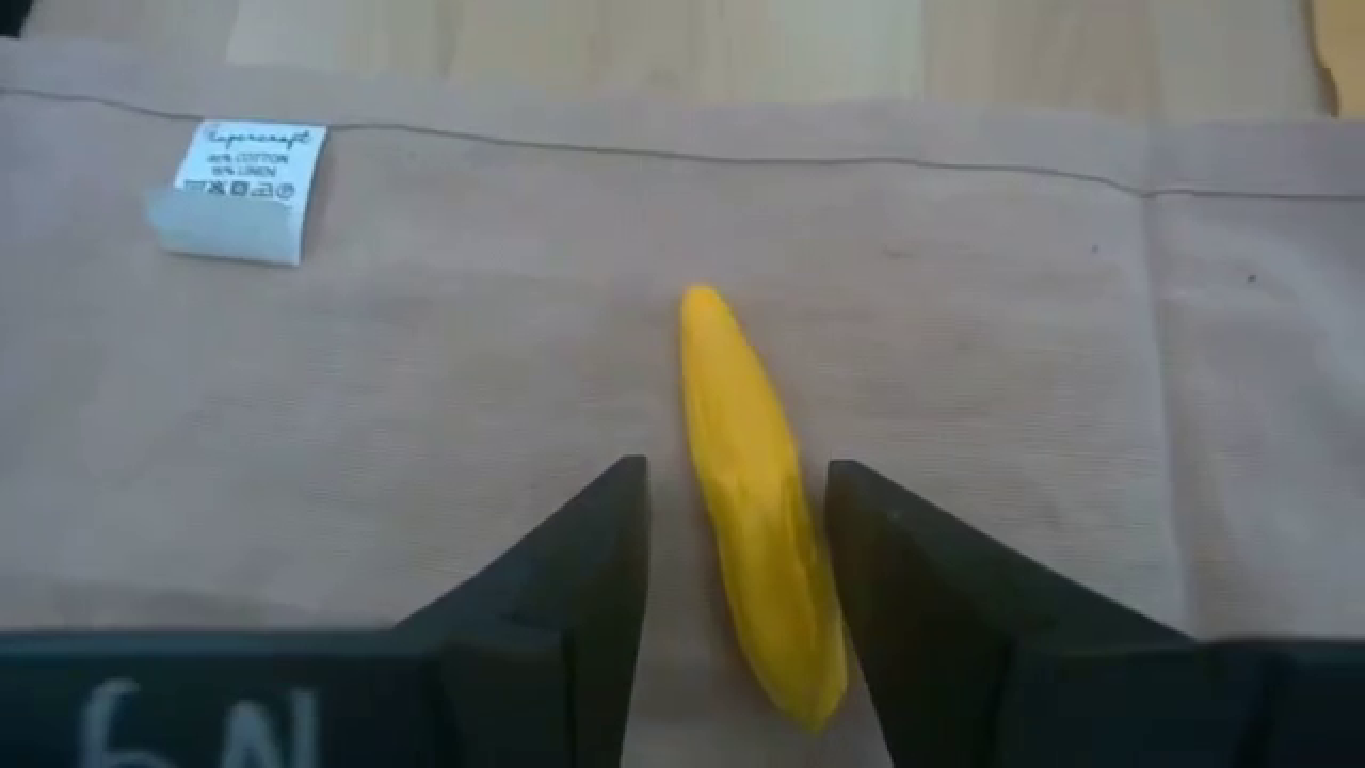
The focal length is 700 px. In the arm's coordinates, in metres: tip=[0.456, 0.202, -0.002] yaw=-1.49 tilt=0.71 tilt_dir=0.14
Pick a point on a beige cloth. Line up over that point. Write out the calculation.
Beige cloth: at (427, 427)
Spot straight below the gripper: (746, 498)
Gap right in the picture: about -0.052 m
Gap up in the picture: about 0.011 m
Picture right, in the arm's axes = (cos(yaw), sin(yaw)) = (cos(-1.49), sin(-1.49)) = (0.081, -0.997)
Picture up, in the arm's axes = (-sin(yaw), cos(yaw)) = (0.997, 0.081)
Move = gap right * picture right + gap up * picture up = -0.052 * (0.081, -0.997) + 0.011 * (0.997, 0.081) = (0.007, 0.053) m
Target = tip + move = (0.456, 0.202) + (0.007, 0.053) = (0.463, 0.255) m
Length of the move = sqrt(0.007^2 + 0.053^2) = 0.053 m
Already lined up (within 0.02 m)? 0.053 >= 0.02, so no
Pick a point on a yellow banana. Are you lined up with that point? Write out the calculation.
Yellow banana: at (760, 513)
Spot straight below the gripper: (746, 498)
Gap right in the picture: about 0.002 m
Gap up in the picture: about -0.004 m
Picture right, in the arm's axes = (cos(yaw), sin(yaw)) = (cos(-1.49), sin(-1.49)) = (0.081, -0.997)
Picture up, in the arm's axes = (-sin(yaw), cos(yaw)) = (0.997, 0.081)
Move = gap right * picture right + gap up * picture up = 0.002 * (0.081, -0.997) + (-0.004) * (0.997, 0.081) = (-0.004, -0.002) m
Target = tip + move = (0.456, 0.202) + (-0.004, -0.002) = (0.452, 0.200) m
Length of the move = sqrt((-0.004)^2 + (-0.002)^2) = 0.004 m
Lined up (within 0.02 m)? 0.004 < 0.02, so yes
